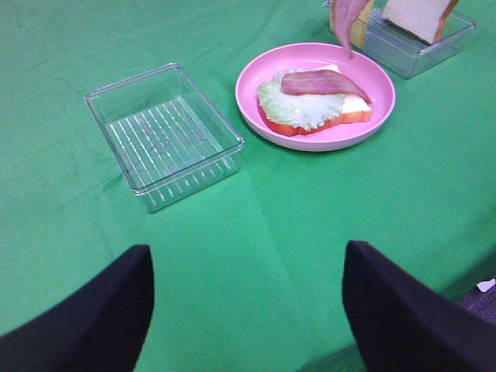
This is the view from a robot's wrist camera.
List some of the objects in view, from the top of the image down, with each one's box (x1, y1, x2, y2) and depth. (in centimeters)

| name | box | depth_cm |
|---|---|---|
| clear plastic tray | [353, 0, 476, 78] | 55.8 |
| pink plate | [236, 43, 395, 152] | 54.7 |
| clear plastic tray | [86, 64, 244, 212] | 50.2 |
| bread slice | [258, 65, 372, 136] | 49.6 |
| ham slice | [281, 69, 371, 104] | 51.8 |

